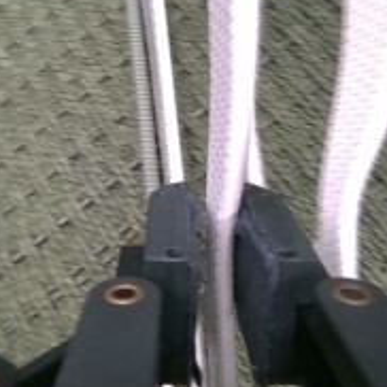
Given 32 cm, is the surface at (136, 101) nearer the camera than that?
(1) No (2) Yes
2
Camera-to-surface at (294, 47) range?
(1) 9.5 cm (2) 20.9 cm (3) 14.1 cm
2
From the camera, how far is the surface at (230, 31)?
(1) 7.8 cm (2) 16.1 cm (3) 3.7 cm
1
